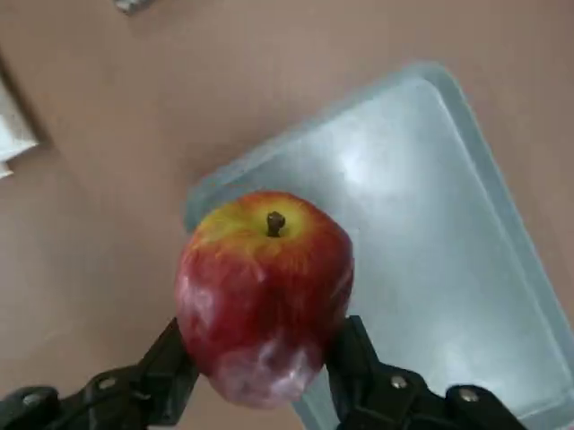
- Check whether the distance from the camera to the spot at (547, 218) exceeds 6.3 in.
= Yes.
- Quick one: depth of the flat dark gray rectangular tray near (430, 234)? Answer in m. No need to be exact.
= 0.30
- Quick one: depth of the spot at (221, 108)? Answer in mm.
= 294
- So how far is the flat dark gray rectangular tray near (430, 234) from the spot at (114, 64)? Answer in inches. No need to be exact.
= 12
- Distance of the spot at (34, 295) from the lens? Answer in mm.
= 339
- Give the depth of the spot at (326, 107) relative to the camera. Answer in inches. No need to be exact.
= 11
